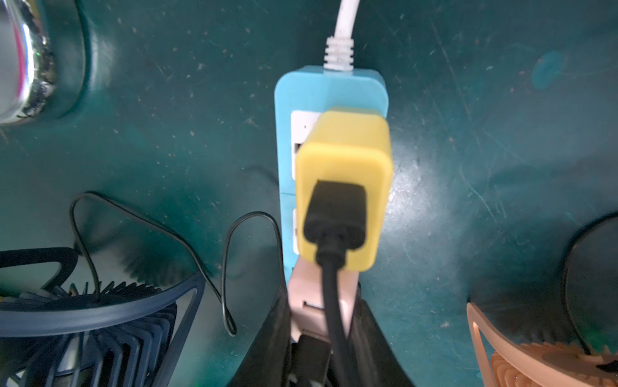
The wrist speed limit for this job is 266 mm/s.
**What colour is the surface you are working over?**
The surface is dark green.

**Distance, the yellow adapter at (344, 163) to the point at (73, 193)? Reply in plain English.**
Estimated: 24.0 centimeters.

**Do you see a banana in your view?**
No, there is no banana in view.

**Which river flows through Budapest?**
The Danube

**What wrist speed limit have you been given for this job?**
266 mm/s

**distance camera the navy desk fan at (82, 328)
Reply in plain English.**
11.8 centimeters.

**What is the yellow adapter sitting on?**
The light-blue power strip

